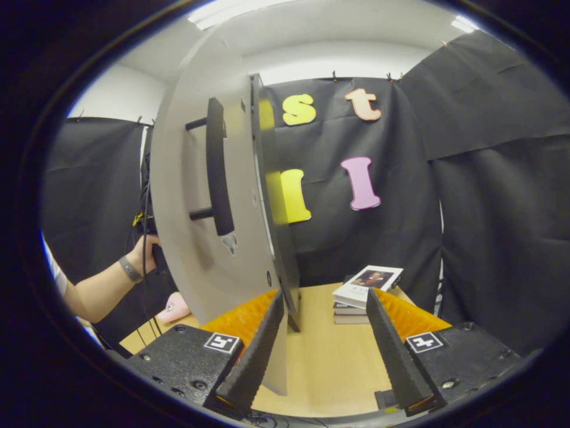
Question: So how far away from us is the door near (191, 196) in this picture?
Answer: about 155 mm

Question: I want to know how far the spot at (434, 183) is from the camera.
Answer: about 673 mm

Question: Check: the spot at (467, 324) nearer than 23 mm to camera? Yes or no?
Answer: no

